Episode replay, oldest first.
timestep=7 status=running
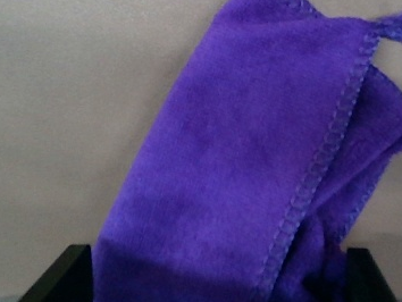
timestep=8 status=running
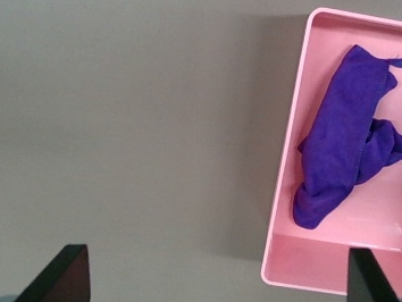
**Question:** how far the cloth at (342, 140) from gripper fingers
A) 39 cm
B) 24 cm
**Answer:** A

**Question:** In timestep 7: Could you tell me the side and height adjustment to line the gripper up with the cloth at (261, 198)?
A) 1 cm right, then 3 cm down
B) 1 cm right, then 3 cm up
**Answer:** B

